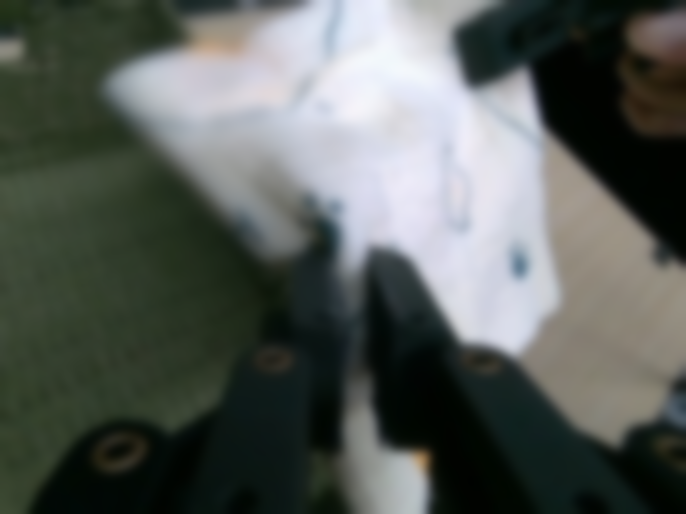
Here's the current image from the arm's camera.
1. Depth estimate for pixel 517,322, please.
7.9 in
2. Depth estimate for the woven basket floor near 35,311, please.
10.9 in
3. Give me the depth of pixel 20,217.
11.9 in
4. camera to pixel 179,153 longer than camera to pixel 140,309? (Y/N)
N
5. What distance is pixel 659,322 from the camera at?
21.1 in
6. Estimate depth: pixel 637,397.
18.3 in
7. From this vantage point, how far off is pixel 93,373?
10.8 in
